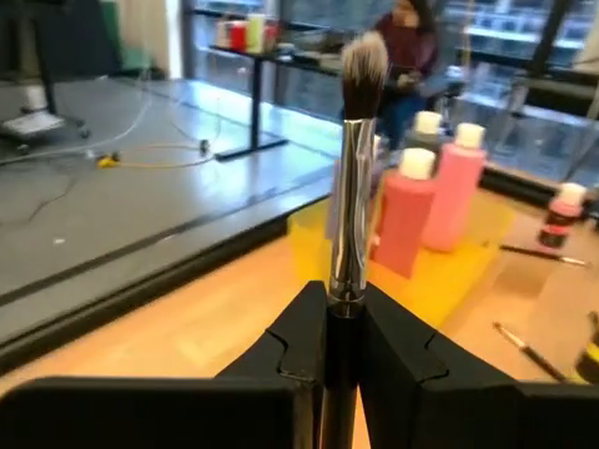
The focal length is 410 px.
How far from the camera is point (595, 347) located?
33.9 cm

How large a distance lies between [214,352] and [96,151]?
9.704ft

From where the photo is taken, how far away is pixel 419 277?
1.581 ft

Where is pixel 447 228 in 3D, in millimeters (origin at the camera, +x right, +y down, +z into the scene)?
(189, 6, 518)

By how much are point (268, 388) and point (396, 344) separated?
4.0cm

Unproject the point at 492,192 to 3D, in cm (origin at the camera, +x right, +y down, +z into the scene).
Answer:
(35.6, -5.9, 74.5)

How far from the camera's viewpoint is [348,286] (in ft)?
0.29

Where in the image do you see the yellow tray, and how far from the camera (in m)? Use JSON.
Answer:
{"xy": [443, 250], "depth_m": 0.532}

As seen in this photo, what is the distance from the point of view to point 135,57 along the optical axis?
499.0cm

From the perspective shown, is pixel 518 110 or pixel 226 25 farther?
pixel 226 25

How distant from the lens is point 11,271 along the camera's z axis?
1.68m

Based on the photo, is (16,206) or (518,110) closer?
(518,110)

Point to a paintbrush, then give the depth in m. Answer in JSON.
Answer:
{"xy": [351, 175], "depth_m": 0.082}

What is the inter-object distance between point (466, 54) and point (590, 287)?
3.17 m

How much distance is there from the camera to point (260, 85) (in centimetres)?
296.6

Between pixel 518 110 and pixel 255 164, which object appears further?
pixel 255 164

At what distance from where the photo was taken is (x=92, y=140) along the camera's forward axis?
3.07 m

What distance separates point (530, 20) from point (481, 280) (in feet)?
10.59

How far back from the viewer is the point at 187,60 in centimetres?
490.1
